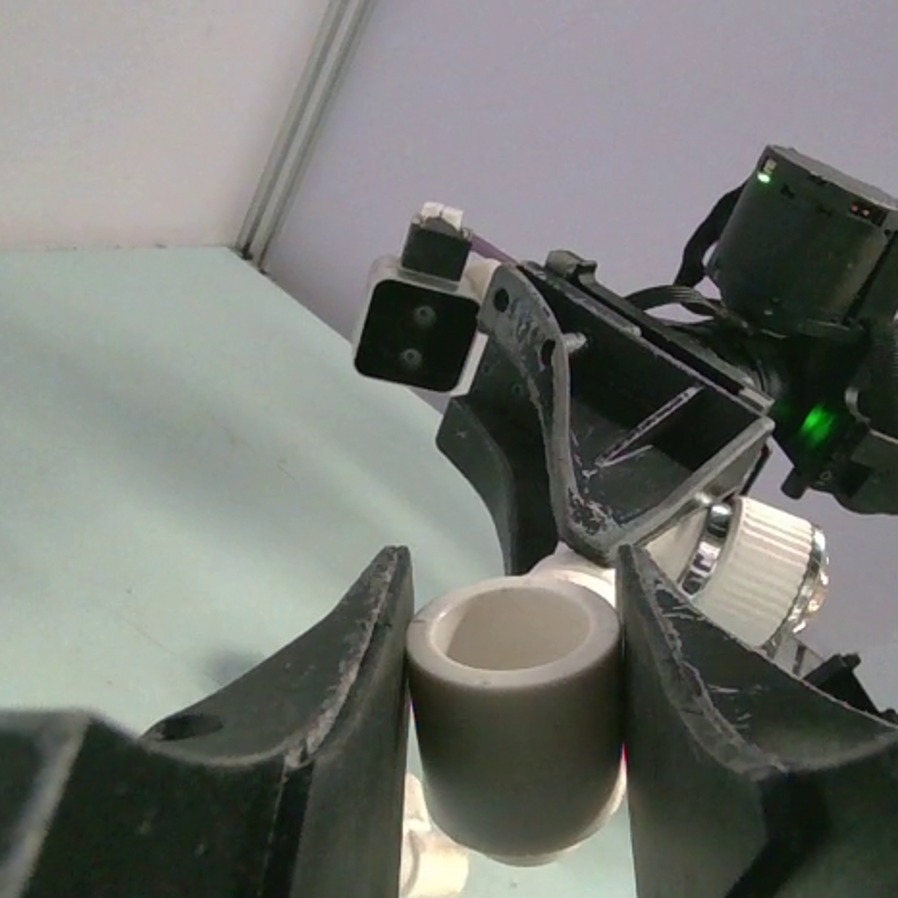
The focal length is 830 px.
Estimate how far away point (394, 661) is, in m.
0.105
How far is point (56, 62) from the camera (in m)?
0.649
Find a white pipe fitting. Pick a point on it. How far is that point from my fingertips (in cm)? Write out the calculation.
Where the fingertips would meet: pixel (527, 563), depth ≈ 14.9 cm
White pipe fitting: pixel (515, 640), depth ≈ 13.5 cm
Forward = object depth − fingertip depth = 13.5 − 14.9 = -1.4 cm
Right of the fingertips ≈ -0.2 cm
Down from the fingertips ≈ 1.1 cm
Straight-line distance = √(forward² + right² + down²) = √((-1.4)² + (-0.2)² + 1.1²) = 1.8 cm
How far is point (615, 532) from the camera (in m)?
0.187
